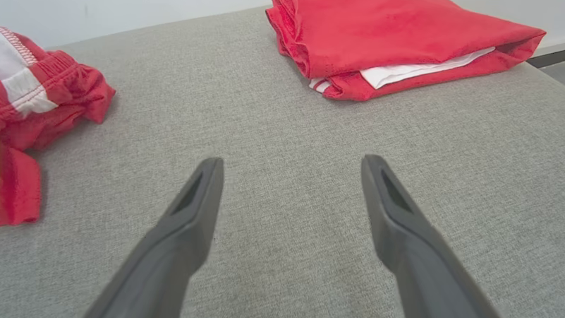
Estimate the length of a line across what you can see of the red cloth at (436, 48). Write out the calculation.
True size ≈ 21.9 cm
Opposite edges: (277, 37), (531, 55)
Apparent size = √((531 − 277)² + (55 − 37)²) = 255 px
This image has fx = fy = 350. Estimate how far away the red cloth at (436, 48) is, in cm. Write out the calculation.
Distance = focal length × true size ÷ apparent size = 350 × 21.9 ÷ 255 = 30.1 cm
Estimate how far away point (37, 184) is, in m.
0.211
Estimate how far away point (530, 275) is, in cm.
16.6
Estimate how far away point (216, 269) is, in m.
0.176
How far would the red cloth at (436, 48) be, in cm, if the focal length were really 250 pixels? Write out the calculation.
Distance = focal length × true size ÷ apparent size = 250 × 21.9 ÷ 255 = 21.5 cm
